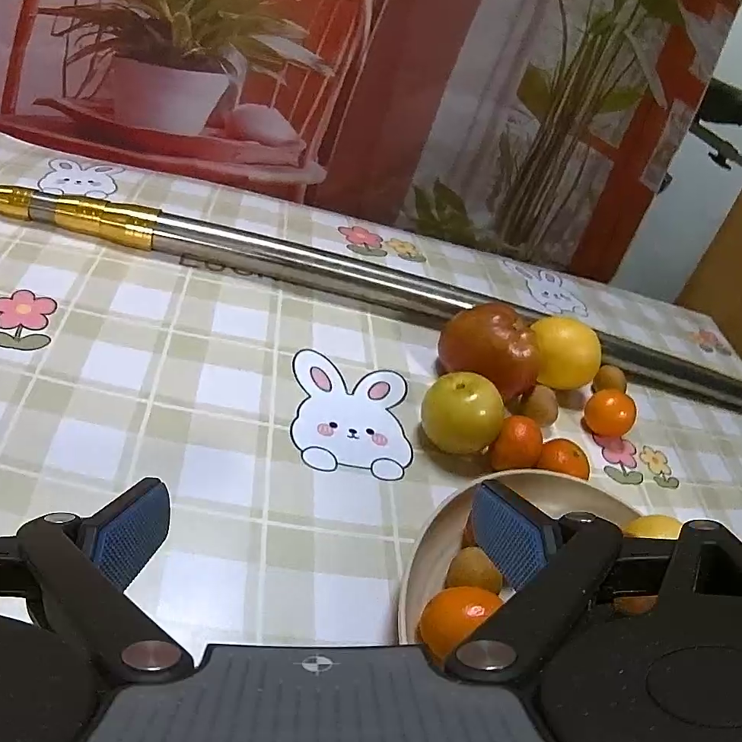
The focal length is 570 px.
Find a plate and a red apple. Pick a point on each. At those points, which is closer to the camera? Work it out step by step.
Plate: pixel (555, 492), depth ≈ 29.0 cm
Red apple: pixel (488, 341), depth ≈ 34.2 cm
Compare the depths: 29.0 < 34.2
Closer to the camera: plate
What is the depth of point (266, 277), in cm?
40.8
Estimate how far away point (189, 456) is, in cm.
27.1
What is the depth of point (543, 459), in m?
0.307
